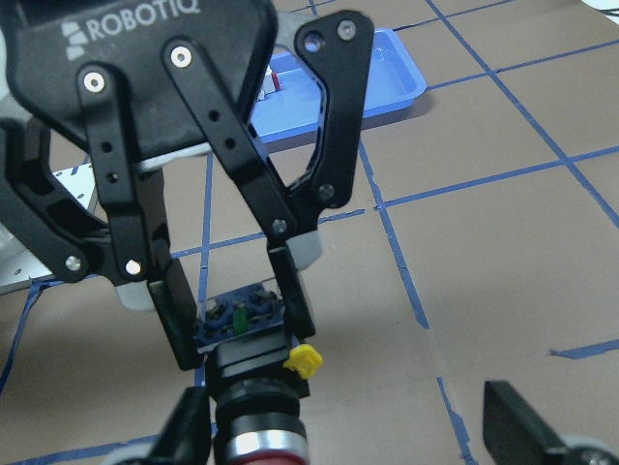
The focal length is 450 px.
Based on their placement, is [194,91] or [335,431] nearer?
[194,91]

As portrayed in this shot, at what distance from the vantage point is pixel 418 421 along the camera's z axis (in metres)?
0.397

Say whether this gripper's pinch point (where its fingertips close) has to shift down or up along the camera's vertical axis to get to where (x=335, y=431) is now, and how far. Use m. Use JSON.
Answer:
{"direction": "down", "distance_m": 0.122}

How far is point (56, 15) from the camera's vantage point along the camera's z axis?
0.397ft

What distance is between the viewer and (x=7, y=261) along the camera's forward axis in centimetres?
64.9

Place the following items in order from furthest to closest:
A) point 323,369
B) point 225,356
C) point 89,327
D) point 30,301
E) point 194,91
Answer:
point 30,301, point 89,327, point 323,369, point 225,356, point 194,91

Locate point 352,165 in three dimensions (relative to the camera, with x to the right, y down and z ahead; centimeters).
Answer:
(1.3, -2.2, 14.7)

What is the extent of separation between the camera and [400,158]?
63.8cm

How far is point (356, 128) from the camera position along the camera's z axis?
0.470 ft

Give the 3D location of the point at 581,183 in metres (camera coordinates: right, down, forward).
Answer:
(0.324, -0.059, 0.538)

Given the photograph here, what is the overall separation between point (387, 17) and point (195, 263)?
68.6 cm

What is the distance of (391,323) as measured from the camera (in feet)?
1.533

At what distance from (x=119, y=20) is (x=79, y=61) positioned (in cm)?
1.6

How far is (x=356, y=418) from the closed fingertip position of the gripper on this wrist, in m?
0.275

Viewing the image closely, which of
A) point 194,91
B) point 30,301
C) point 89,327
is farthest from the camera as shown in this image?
point 30,301

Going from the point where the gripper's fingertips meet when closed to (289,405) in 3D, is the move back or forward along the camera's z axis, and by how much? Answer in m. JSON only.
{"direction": "back", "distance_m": 0.018}

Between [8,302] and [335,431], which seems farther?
[8,302]

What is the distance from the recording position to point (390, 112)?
71.4 cm

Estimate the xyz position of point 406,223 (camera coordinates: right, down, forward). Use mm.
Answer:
(117, -11, 554)

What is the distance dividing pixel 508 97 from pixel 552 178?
0.188 m

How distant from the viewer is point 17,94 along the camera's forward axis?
0.131 m

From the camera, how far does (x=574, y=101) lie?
64.1 cm

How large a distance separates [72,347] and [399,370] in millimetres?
384

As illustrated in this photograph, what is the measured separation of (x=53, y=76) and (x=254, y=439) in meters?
0.120

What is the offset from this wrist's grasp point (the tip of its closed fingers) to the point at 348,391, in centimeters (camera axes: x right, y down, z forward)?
(2.3, 9.4, 26.8)

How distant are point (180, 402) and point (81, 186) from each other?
0.682m

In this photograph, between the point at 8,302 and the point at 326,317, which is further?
the point at 8,302
